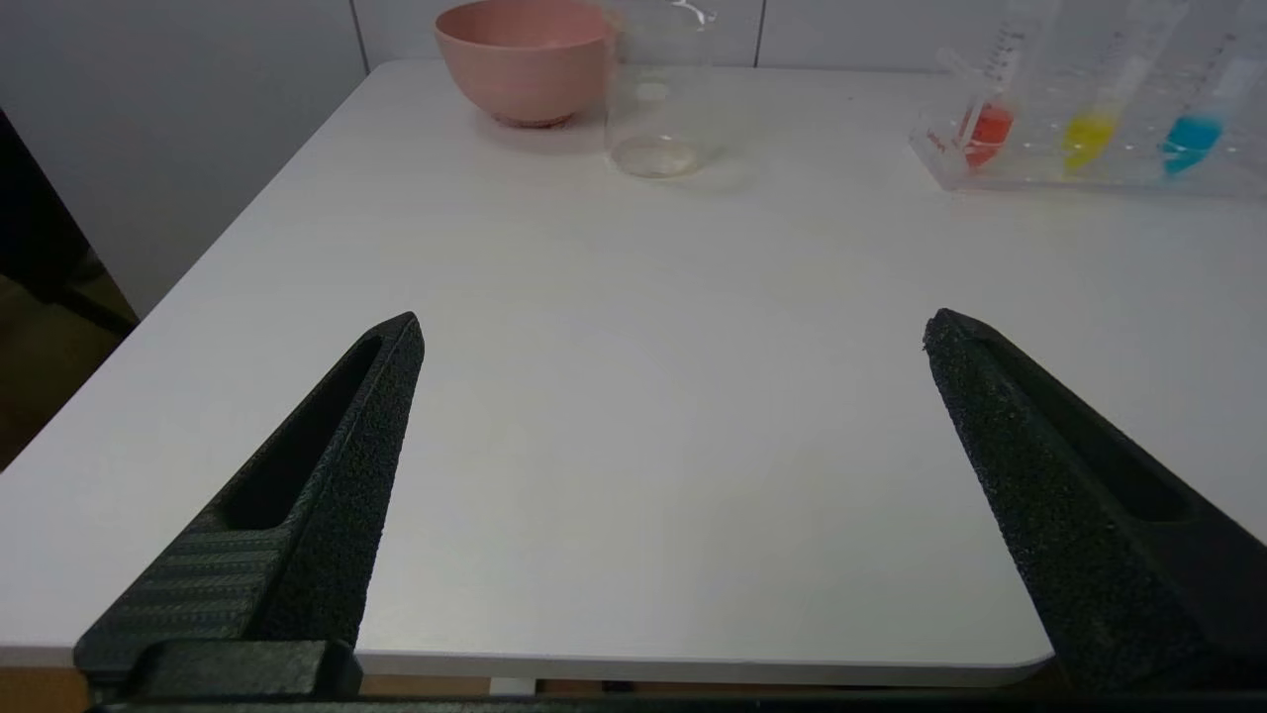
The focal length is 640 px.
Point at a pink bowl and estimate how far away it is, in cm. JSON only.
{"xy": [495, 55], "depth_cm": 45.5}
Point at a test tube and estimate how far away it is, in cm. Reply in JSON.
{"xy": [1115, 97], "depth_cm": 43.6}
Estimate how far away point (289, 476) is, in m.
0.082
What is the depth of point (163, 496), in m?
0.265
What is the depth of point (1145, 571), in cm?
6.7
